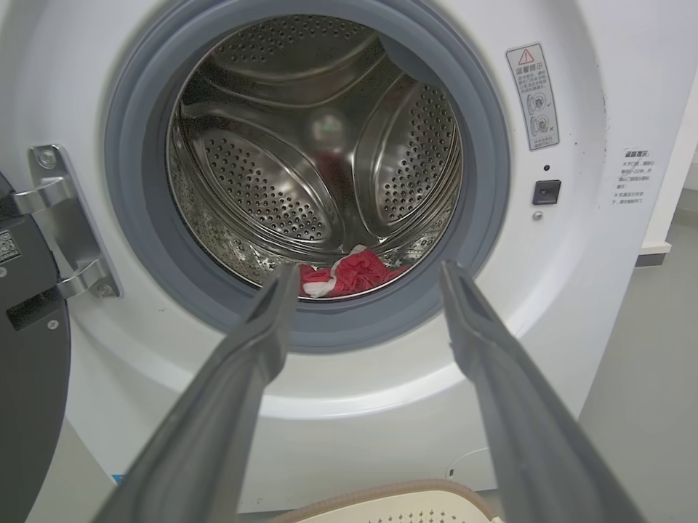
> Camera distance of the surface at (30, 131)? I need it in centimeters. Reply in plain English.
The distance between the lens and the surface at (30, 131) is 27.4 centimeters.
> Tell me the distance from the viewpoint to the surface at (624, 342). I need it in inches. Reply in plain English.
The z-distance from the camera to the surface at (624, 342) is 29.5 inches.
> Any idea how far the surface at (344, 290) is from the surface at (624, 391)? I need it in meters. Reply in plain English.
The 3D distance between the surface at (344, 290) and the surface at (624, 391) comes to 0.610 meters.
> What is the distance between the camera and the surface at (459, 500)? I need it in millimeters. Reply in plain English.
The camera is separated from the surface at (459, 500) by 399 millimeters.
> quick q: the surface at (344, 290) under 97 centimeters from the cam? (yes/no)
yes
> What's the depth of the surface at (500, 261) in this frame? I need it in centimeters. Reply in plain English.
From where the picture was taken, the surface at (500, 261) is about 33.4 centimeters away.
